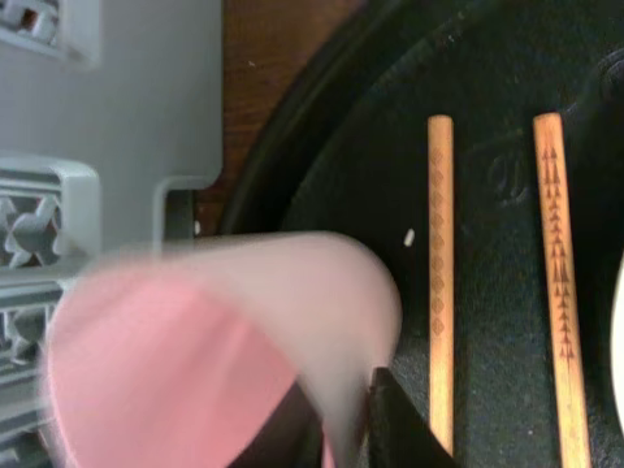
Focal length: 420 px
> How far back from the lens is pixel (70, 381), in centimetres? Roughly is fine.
11 centimetres
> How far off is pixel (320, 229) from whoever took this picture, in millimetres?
171 millimetres
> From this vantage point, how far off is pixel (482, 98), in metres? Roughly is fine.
0.14 metres
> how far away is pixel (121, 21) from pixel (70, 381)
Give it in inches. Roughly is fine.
5 inches
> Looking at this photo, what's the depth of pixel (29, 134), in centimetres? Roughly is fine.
14 centimetres
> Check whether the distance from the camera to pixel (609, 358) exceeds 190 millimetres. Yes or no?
no
